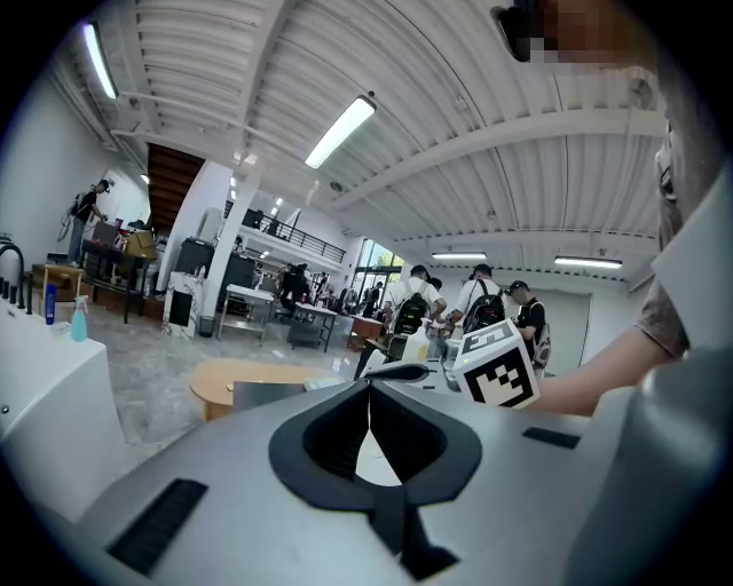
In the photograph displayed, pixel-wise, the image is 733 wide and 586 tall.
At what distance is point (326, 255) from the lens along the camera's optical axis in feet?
15.35

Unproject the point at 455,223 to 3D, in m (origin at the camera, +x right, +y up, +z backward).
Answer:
(1.596, 1.280, -2.796)

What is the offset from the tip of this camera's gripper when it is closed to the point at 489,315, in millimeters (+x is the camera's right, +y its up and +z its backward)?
(1000, -116, -1132)

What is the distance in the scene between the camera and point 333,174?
2353 mm

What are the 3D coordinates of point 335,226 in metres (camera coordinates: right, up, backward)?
(-0.895, 1.961, -4.704)

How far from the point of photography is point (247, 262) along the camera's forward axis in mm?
2641

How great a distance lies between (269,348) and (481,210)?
154.14 inches

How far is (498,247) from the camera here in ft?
9.88

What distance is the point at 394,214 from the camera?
3.14 metres

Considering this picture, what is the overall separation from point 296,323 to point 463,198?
11.341 feet

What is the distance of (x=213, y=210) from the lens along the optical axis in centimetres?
282.5

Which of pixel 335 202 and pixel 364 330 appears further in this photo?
pixel 364 330

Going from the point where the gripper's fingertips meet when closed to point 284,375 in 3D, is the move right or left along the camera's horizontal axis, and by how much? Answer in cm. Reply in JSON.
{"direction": "left", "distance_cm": 57.6}

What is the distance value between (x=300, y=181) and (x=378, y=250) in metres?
2.46

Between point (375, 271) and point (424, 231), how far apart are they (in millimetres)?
1572

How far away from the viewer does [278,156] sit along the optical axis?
212.0cm

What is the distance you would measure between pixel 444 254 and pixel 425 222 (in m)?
0.80

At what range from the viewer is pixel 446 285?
431.9 centimetres

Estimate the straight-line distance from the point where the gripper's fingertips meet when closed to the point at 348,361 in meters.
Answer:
3.22

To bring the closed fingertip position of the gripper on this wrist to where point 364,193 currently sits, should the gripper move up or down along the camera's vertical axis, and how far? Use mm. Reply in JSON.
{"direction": "up", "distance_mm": 1608}

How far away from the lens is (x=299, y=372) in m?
1.22

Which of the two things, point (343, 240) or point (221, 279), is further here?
point (343, 240)

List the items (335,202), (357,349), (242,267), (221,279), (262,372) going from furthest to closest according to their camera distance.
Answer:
(357,349), (335,202), (242,267), (221,279), (262,372)

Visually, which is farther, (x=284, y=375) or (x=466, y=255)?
(x=466, y=255)

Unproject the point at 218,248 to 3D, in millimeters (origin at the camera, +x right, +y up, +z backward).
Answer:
(-2239, 694, -2108)

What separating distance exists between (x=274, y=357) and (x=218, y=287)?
1.38 meters

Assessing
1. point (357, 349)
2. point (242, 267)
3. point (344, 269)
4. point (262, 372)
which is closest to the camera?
point (262, 372)
